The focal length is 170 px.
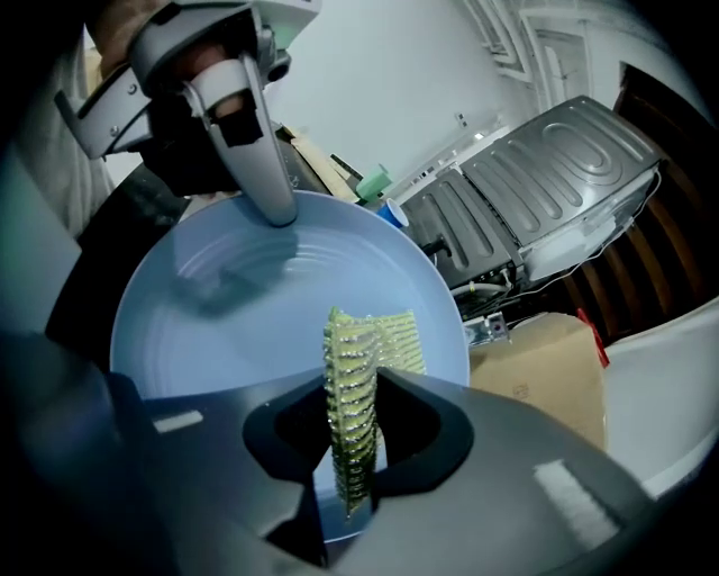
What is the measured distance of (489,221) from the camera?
1.613 ft

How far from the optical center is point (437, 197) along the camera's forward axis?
660 mm

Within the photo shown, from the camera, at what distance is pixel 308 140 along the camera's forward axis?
326mm

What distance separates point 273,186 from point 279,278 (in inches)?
2.65

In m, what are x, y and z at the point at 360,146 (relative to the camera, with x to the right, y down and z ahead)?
(-0.045, -1.612, 1.707)

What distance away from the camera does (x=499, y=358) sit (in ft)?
0.726

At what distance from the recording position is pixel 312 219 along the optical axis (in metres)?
0.123

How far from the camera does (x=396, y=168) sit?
197.6 cm

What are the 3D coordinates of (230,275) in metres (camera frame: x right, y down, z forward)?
(-0.097, -0.005, 0.105)

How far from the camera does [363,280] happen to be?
0.146m

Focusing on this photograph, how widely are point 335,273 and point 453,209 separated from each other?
0.655 meters

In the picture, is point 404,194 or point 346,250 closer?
point 346,250

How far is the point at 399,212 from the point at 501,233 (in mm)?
382

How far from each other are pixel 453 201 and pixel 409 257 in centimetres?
64.3

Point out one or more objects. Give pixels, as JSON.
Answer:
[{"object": "plate", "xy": [212, 327]}, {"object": "scrubber", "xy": [354, 394]}]

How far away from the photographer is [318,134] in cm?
150.9

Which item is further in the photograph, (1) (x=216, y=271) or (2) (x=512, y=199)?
(2) (x=512, y=199)

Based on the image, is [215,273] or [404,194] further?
[404,194]
